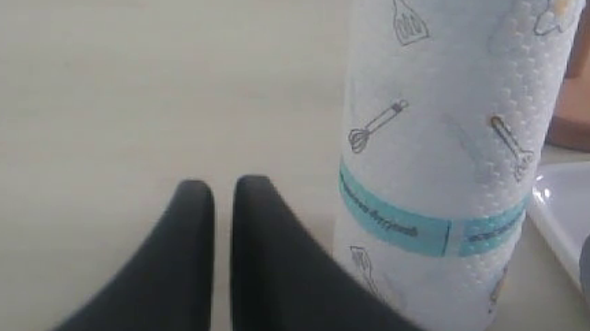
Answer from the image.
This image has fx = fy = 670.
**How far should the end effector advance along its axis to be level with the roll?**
Something like 11 cm.

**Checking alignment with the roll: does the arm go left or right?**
Hmm, right.

